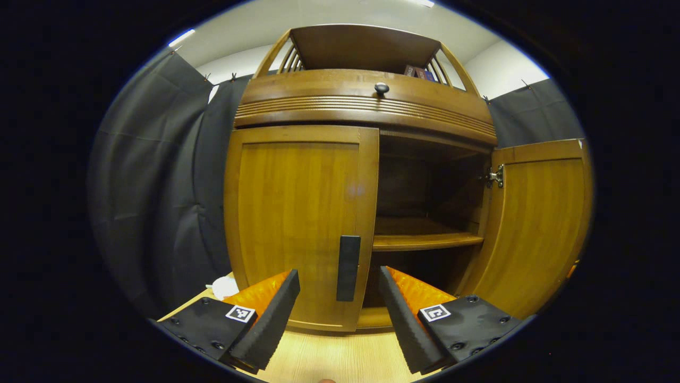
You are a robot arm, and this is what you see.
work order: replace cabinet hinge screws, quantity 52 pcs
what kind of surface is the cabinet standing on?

a light wood-look surface

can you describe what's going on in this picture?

a wooden cabinet stands in front of the camera, with its right door swung open and its left door closed. two black and orange gripper fingers reach in from the bottom, and dark curtains hang around the area.

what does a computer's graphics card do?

it processes and renders the images that get shown on the screen.

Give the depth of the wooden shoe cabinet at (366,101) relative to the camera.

The camera sees the wooden shoe cabinet at (366,101) at a depth of 275 mm.

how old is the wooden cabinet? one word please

unknown

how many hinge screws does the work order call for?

the work order calls for 52 pcs.

